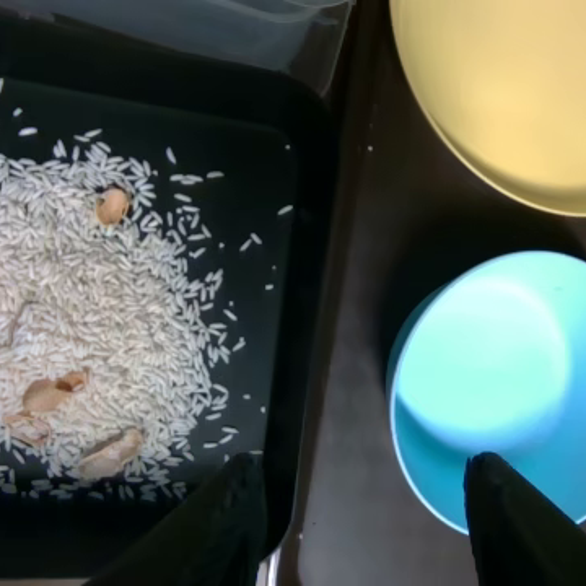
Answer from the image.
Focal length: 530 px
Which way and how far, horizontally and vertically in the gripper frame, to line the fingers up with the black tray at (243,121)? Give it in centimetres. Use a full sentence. To line the gripper up with the black tray at (243,121) in its own frame, it should move 4.9 centimeters left and 4.0 centimeters up.
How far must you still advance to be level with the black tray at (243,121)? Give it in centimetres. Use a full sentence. Projected onto the approach axis, the distance from the fingertips to the black tray at (243,121) comes to 16.1 centimeters.
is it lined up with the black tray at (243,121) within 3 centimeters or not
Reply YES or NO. NO
